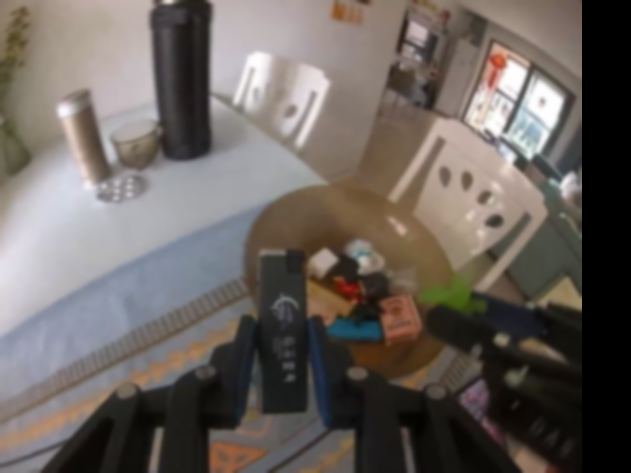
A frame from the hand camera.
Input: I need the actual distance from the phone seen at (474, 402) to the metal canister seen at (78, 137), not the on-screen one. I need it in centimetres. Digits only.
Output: 73.8
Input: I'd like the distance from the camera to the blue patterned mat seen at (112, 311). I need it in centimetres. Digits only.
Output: 26.2
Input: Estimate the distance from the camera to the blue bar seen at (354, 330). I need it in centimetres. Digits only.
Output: 28.1
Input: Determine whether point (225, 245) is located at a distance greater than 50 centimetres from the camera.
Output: No.
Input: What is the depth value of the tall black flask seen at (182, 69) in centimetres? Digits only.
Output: 34.3
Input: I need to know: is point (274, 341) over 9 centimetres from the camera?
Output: Yes.
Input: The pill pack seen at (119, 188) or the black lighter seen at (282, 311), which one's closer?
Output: black lighter
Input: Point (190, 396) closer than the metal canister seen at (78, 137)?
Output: Yes.
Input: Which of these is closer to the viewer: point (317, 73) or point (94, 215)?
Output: point (94, 215)
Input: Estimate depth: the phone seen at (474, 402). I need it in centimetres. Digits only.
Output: 23.0
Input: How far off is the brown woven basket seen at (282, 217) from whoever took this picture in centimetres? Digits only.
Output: 33.2
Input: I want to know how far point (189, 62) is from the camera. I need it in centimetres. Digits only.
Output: 33.6
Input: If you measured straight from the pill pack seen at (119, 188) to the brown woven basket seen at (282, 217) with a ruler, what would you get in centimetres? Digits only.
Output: 32.4
